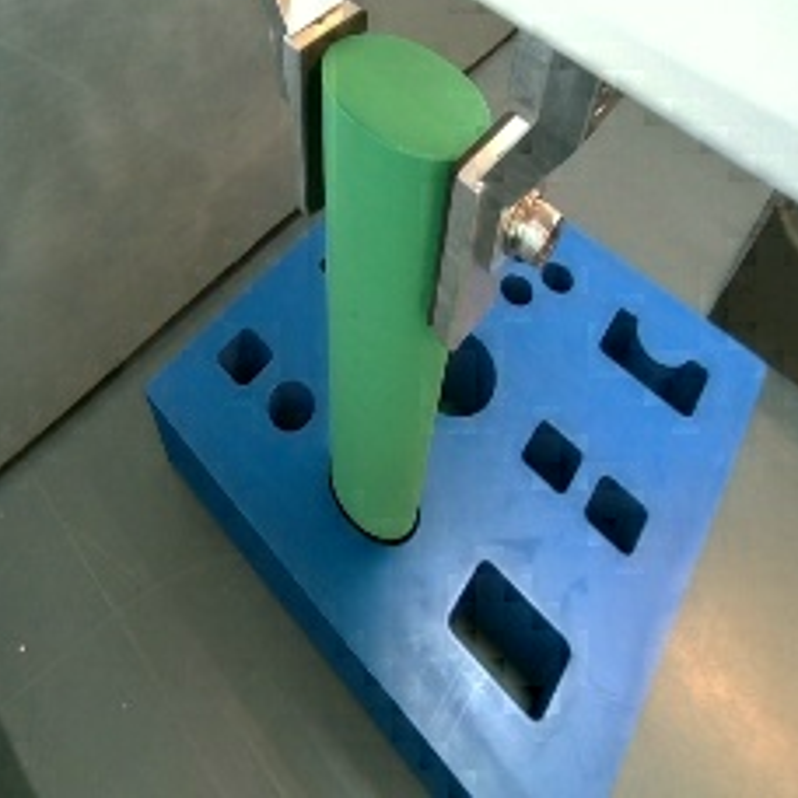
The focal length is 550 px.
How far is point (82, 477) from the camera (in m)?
0.299
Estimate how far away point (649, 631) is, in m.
0.220
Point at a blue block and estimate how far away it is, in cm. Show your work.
Pixel: (516, 642)
Opposite edges: (319, 642), (680, 306)
Size in pixels = sqrt((680 - 319)**2 + (642 - 306)**2) = 493 px
Physical size ~ 23.8 cm
Distance = focal length * physical size / size in pixels = 550 * 23.8 / 493 = 26.6 cm
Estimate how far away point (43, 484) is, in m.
0.295
